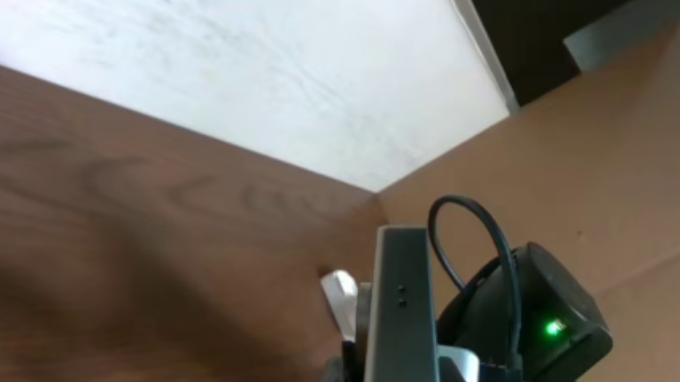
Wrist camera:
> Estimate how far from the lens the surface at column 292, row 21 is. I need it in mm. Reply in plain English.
About 582 millimetres.
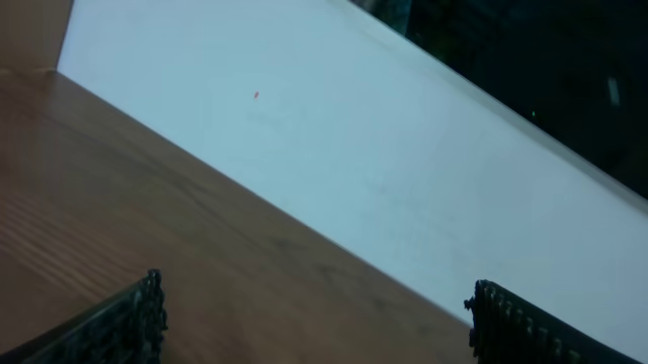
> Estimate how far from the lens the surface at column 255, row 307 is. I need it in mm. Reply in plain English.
About 415 millimetres.
